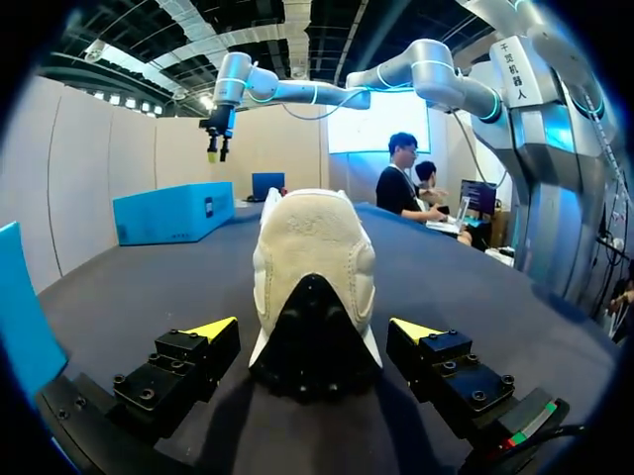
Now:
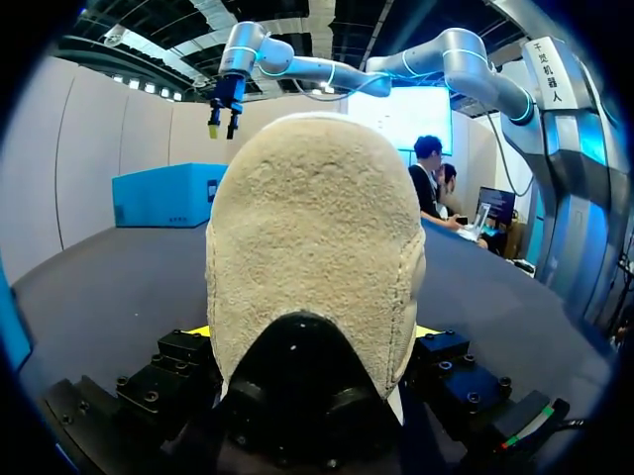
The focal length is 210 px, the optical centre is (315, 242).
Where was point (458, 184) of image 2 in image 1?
[438, 179]
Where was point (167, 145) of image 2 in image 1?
[153, 162]
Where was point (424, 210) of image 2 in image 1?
[405, 208]
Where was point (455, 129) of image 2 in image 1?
[432, 125]
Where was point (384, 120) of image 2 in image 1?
[363, 124]
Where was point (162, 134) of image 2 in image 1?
[147, 150]
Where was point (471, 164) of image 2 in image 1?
[450, 158]
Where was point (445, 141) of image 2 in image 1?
[421, 138]
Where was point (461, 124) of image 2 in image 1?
[437, 119]
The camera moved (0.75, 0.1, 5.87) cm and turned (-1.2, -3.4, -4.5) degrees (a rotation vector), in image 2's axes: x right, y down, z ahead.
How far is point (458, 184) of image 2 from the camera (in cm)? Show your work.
Same point in image 1: (438, 179)
Lens distortion: too large to triangulate
Depth by eye: about 201.4 cm
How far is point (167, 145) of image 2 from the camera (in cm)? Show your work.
Same point in image 1: (153, 162)
Lens distortion: too large to triangulate
Depth by eye: about 191.4 cm
